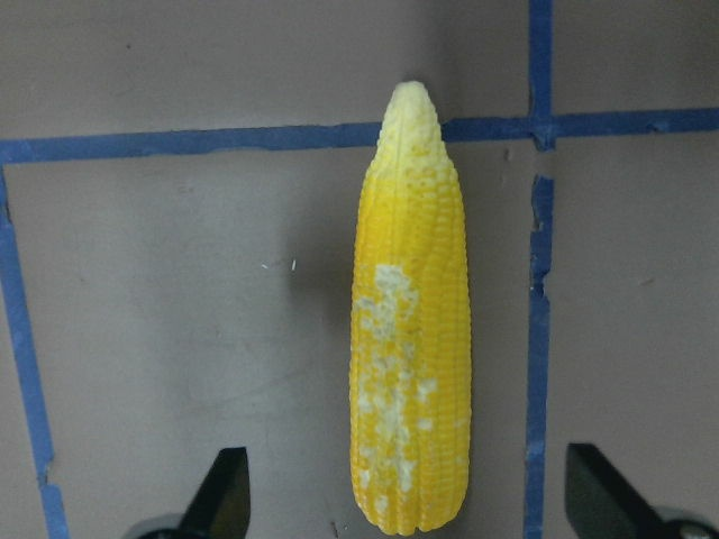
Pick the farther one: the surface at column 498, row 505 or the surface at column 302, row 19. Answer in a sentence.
My answer is the surface at column 498, row 505.
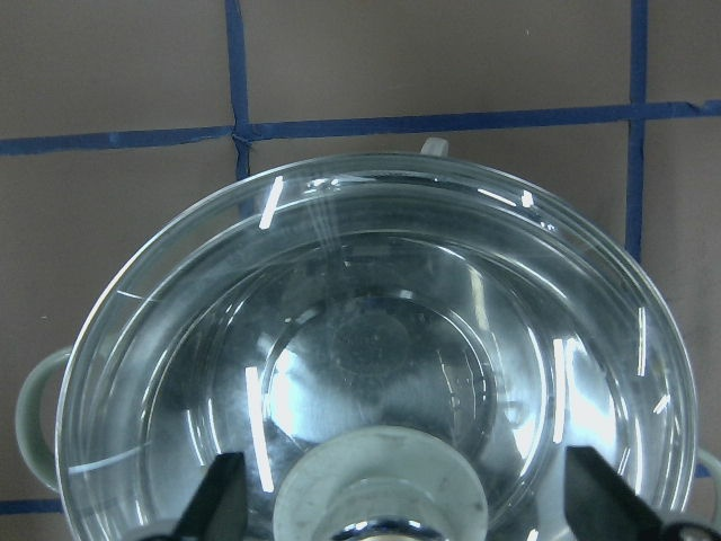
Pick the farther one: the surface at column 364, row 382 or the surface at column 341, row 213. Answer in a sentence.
My answer is the surface at column 364, row 382.
